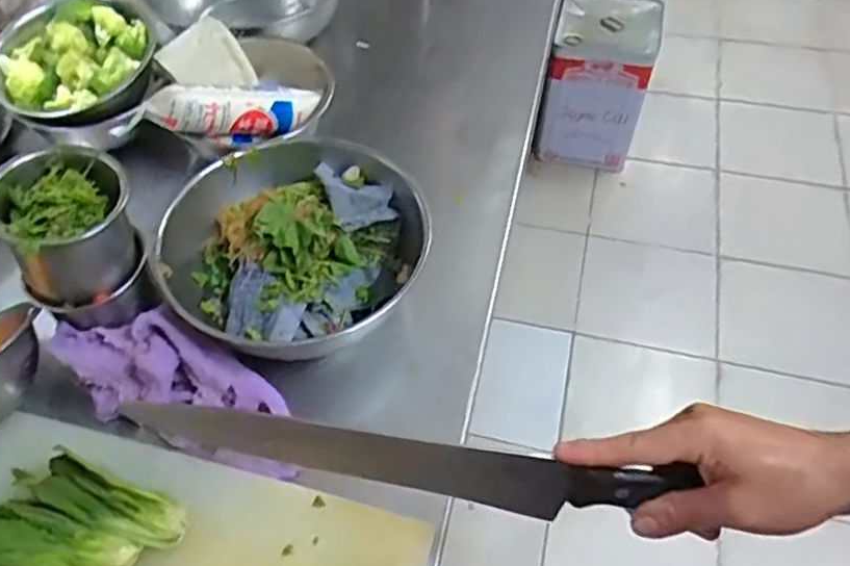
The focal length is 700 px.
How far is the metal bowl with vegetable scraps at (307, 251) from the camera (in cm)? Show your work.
Opposite edges: (154, 251), (428, 251)
Actual span ~ 23.3 cm
Apparent span = 428 - 154 = 274 px
Depth = focal length * actual span / apparent span = 700 * 23.3 / 274 = 59.5 cm
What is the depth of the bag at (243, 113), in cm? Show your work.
Opposite edges: (142, 105), (317, 109)
Actual span ~ 16.9 cm
Apparent span = sqrt((317 - 142)**2 + (109 - 105)**2) = 175 px
Depth = focal length * actual span / apparent span = 700 * 16.9 / 175 = 67.6 cm
